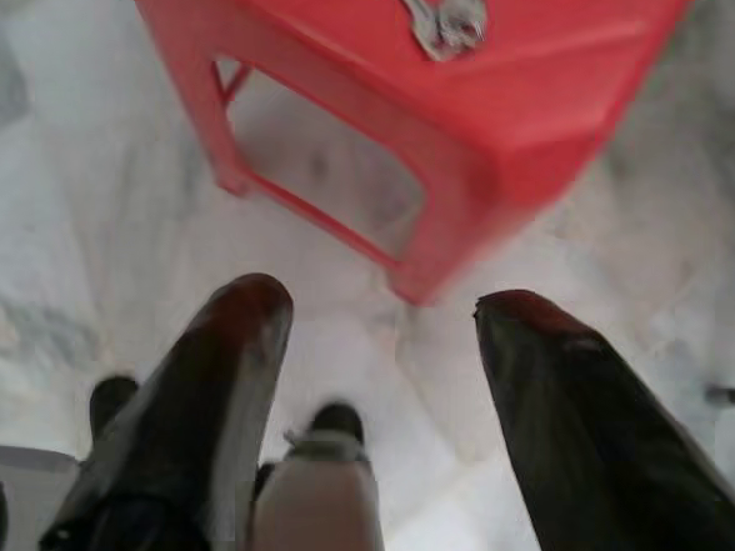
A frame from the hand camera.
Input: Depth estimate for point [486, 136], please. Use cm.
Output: It's roughly 22.5 cm from the lens.
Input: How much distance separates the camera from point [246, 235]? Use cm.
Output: The camera is 66.0 cm from point [246, 235].
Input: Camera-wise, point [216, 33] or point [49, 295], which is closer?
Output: Point [216, 33], by the look of it.
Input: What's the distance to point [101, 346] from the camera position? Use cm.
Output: I'd say 64.0 cm.
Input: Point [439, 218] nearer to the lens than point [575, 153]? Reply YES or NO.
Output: NO
